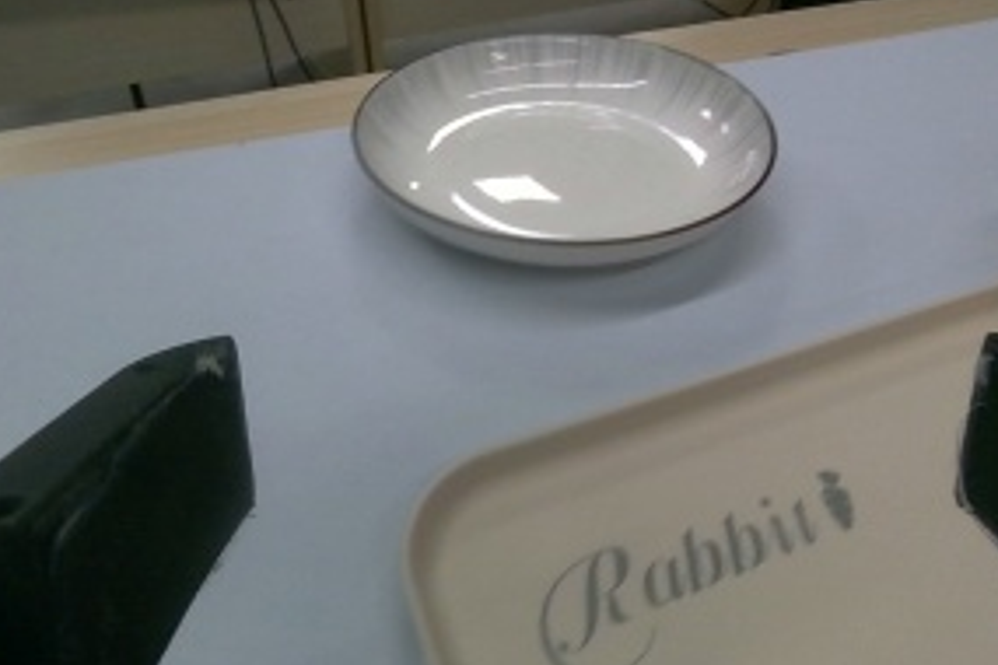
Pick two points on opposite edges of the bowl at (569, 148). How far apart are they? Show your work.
Real size ~ 17.4 cm
Opposite edges: (355, 150), (775, 150)
Size in the image = 775 - 355 = 420 px
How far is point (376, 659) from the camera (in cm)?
19.3
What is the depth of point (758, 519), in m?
0.218
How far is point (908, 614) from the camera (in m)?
0.199
